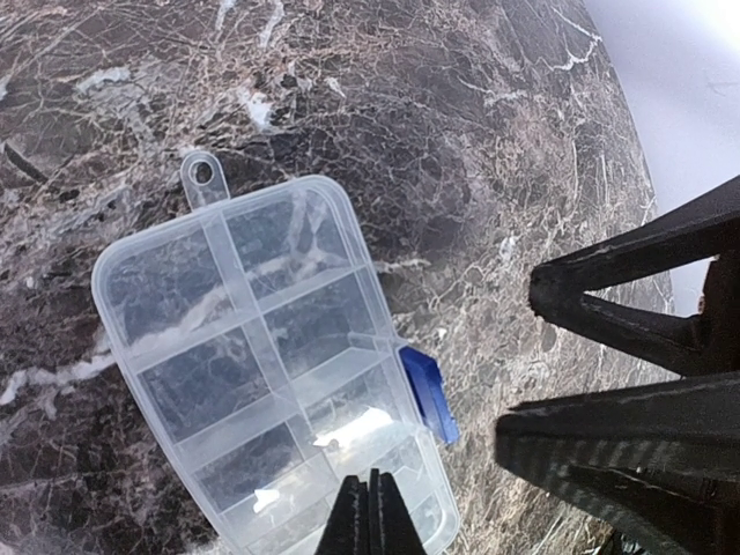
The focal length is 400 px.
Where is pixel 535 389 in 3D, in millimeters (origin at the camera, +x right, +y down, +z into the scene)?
(87, 55, 179)

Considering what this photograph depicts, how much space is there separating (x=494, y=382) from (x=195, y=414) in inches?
4.76

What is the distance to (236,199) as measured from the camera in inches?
4.11

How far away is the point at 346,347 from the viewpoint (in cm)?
12.0

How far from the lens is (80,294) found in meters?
0.08

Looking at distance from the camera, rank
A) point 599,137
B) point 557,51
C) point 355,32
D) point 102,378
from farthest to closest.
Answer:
point 599,137
point 557,51
point 355,32
point 102,378

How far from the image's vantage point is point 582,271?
3.72 inches

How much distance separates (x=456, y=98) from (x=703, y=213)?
11.4cm

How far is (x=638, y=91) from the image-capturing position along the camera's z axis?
33.0 cm

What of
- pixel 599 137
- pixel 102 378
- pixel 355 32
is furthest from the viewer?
pixel 599 137

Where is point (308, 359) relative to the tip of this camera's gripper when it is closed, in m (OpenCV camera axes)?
(-0.017, -0.031, 0.021)

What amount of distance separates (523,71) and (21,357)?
0.26 metres

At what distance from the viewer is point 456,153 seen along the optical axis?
155 mm

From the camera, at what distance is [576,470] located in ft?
0.21

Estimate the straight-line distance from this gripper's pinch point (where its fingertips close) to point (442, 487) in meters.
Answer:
0.06

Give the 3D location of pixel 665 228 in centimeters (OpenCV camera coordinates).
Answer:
(7.8, -1.3, 8.0)

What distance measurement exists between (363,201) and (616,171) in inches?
10.09

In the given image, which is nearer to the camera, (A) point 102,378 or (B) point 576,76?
(A) point 102,378

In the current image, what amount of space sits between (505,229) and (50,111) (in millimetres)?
176

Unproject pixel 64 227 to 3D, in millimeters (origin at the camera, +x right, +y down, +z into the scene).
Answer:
(-73, -13, 79)

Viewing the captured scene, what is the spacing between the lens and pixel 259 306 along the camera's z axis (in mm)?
106

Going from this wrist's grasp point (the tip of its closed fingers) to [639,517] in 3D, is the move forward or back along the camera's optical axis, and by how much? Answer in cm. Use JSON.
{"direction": "back", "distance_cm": 3.6}

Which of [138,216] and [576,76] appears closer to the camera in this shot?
[138,216]

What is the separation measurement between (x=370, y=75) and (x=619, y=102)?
0.31m

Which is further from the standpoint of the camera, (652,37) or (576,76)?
(652,37)

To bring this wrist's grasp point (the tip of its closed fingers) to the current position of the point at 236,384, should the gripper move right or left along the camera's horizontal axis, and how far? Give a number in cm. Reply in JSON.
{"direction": "left", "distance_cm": 3.6}

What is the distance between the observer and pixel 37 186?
0.07 m
